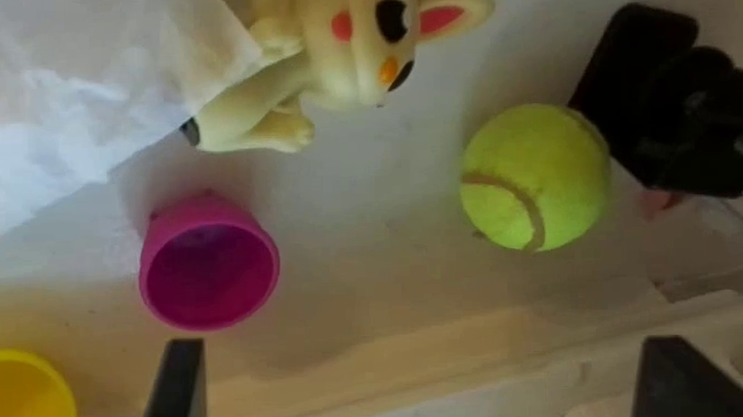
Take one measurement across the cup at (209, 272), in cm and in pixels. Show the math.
Real span ~ 6.2 cm
Opposite edges: (209, 193), (209, 330)
Span in the image = 330 - 193 = 137 px
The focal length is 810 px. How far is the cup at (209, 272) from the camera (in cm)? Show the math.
Distance = focal length * real span / span in the image = 810 * 6.2 / 137 = 36.7 cm
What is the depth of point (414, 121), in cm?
36.0
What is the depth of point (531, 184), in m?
0.334
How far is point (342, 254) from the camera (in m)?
0.400
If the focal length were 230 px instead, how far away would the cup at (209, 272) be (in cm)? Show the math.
Distance = focal length * real span / span in the image = 230 * 6.2 / 137 = 10.4 cm
